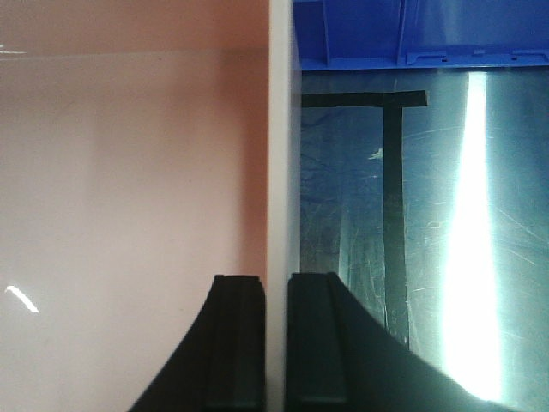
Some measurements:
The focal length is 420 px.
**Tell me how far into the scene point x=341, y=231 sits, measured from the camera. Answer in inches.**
approximately 13.7 inches

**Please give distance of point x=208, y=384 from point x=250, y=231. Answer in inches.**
approximately 6.0 inches

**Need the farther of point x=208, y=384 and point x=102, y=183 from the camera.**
point x=102, y=183

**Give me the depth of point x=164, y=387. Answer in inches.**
approximately 2.7 inches

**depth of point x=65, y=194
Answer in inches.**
approximately 8.5 inches

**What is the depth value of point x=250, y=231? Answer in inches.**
approximately 8.7 inches

